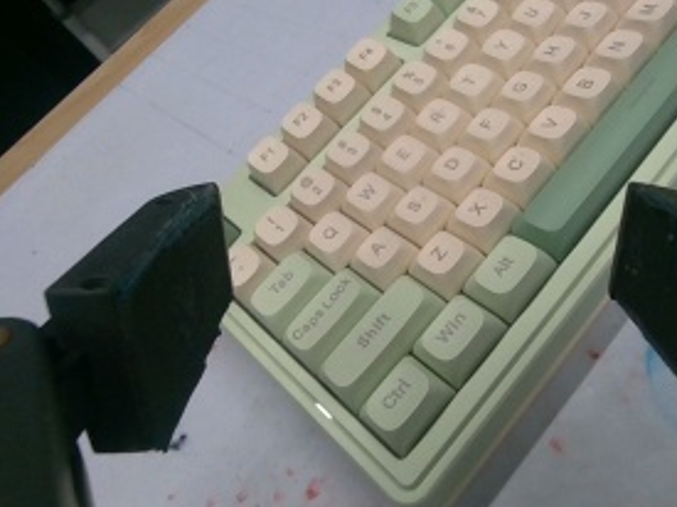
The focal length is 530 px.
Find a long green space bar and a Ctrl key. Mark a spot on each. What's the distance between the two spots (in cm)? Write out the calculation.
Long green space bar: at (552, 225), depth ≈ 15.2 cm
Ctrl key: at (407, 404), depth ≈ 14.0 cm
Offset in the image plane ≈ 6.4 cm
Depth offset = 15.2 − 14.0 = 1.2 cm
Total distance = √(offset in the image plane² + depth offset²) = √(6.4² + 1.2²) = 6.5 cm
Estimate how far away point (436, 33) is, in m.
0.218
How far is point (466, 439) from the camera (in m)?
0.140
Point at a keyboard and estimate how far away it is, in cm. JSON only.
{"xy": [555, 79], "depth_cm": 18.4}
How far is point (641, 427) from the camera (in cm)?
14.4
